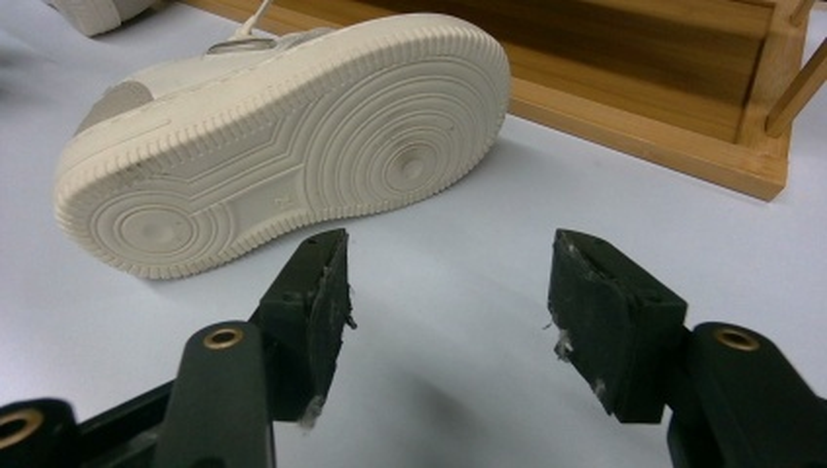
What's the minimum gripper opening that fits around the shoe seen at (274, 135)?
8.4 centimetres

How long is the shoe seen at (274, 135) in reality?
15.2 centimetres

